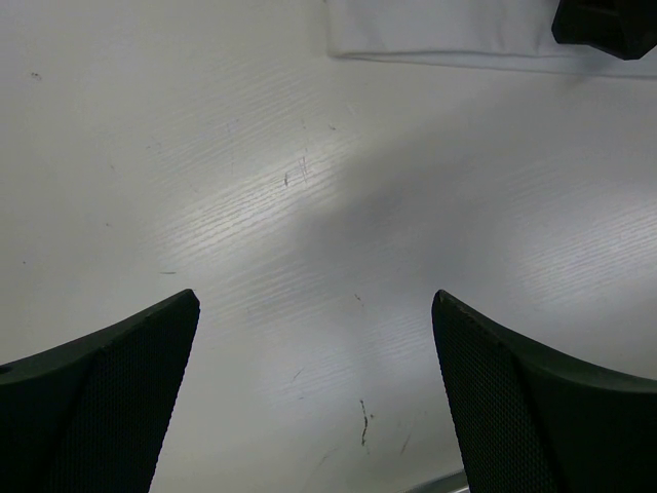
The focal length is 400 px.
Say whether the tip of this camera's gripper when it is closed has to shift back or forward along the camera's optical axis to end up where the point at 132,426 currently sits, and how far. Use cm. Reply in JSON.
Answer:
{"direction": "back", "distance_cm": 5.0}

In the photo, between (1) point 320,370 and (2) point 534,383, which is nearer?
(2) point 534,383

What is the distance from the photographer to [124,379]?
95 millimetres

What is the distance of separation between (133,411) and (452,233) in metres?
0.24

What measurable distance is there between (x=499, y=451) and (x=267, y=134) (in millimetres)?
249

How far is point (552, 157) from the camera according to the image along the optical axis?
280 millimetres

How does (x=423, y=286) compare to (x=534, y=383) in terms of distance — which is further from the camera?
(x=423, y=286)

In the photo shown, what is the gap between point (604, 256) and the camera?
0.955 feet

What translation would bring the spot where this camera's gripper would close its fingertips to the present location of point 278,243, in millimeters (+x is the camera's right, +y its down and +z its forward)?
(-31, -21, 150)

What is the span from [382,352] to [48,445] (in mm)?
261

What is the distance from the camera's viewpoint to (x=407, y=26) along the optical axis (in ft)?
0.89

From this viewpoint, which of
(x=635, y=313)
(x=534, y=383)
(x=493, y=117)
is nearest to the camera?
(x=534, y=383)

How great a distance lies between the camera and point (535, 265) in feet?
0.96

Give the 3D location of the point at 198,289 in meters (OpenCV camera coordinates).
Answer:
(-0.099, 0.030, 0.308)

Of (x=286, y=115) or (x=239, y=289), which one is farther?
(x=239, y=289)

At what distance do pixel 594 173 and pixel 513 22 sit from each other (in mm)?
118

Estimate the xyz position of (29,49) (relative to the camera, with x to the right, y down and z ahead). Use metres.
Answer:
(-0.212, -0.142, 0.283)

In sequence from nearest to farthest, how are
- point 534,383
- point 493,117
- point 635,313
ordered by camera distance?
point 534,383 < point 493,117 < point 635,313

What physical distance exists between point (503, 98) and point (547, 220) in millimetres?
92

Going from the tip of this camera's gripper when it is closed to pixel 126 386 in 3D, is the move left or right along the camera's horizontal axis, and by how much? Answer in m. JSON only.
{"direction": "left", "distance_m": 0.043}

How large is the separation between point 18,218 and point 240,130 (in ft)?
0.61

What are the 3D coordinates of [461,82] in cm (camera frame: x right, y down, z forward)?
(9.1, -11.5, 27.4)

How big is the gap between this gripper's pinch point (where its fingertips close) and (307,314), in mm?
162

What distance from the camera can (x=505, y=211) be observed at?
0.29 m

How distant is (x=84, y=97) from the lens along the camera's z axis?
287 mm

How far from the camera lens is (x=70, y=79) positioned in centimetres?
28.5

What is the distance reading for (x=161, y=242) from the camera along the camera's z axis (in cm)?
30.3
